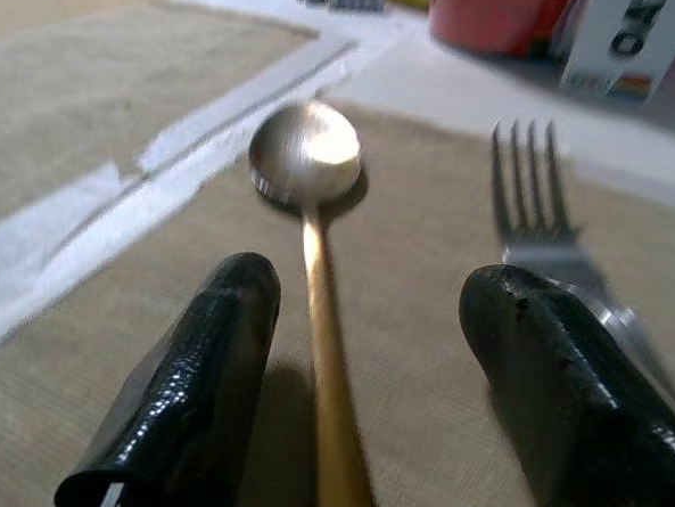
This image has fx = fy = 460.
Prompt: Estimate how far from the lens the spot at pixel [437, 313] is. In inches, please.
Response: Close to 4.8 in.

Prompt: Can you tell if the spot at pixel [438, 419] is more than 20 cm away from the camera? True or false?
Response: False

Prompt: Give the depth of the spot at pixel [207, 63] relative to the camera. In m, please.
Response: The depth is 0.256 m.

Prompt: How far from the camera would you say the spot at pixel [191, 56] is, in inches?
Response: Somewhere near 10.4 in.

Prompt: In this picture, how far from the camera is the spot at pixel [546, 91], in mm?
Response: That's 249 mm.

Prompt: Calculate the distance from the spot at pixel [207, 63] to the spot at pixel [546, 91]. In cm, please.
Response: Somewhere around 18.8 cm.

